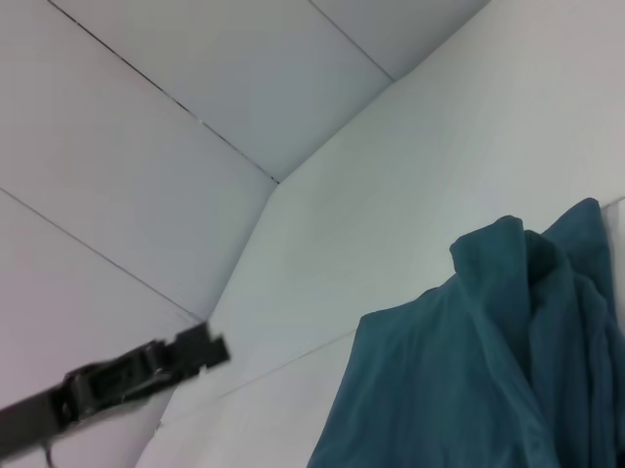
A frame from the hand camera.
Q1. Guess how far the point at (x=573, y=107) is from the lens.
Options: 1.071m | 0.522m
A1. 0.522m

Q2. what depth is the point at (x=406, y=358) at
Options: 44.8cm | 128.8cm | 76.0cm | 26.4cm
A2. 44.8cm

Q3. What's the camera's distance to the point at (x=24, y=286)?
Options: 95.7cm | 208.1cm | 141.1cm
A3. 95.7cm

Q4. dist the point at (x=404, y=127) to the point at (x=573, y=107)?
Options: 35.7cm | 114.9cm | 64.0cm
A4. 35.7cm

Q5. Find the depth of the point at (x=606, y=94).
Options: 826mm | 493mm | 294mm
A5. 493mm

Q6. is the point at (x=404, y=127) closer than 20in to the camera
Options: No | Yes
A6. No

